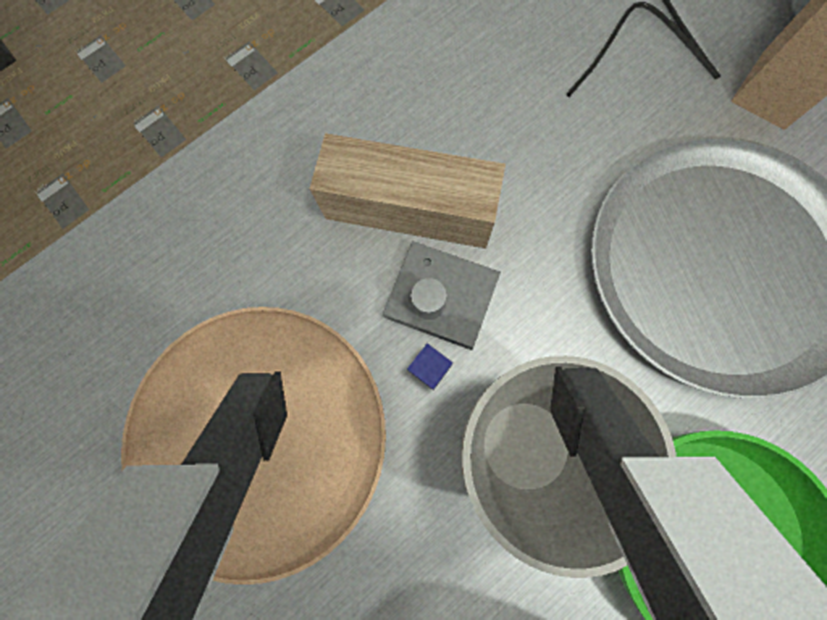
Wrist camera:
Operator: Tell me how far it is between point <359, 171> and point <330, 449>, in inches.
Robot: around 7.1 inches
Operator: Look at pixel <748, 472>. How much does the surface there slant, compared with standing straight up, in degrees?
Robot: around 89 deg
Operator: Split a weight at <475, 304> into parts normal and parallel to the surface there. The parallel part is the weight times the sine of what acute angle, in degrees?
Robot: around 0 deg
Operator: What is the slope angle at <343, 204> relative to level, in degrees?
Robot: around 90 deg
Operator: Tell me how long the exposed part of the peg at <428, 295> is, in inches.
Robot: around 1.0 inches
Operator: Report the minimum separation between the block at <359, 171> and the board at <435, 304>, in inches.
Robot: around 0.3 inches
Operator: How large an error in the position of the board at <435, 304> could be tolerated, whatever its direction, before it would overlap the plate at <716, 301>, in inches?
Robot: around 2.4 inches
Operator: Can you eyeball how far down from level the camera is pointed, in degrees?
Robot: around 77 deg
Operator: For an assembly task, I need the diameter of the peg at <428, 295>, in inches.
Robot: around 0.9 inches
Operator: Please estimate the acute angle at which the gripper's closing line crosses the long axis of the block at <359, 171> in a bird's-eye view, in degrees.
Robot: around 13 deg
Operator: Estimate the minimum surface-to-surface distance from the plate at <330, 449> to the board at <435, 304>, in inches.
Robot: around 1.1 inches
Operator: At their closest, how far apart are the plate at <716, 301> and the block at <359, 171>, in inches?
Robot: around 2.7 inches
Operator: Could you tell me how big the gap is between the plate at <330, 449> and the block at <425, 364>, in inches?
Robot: around 0.9 inches
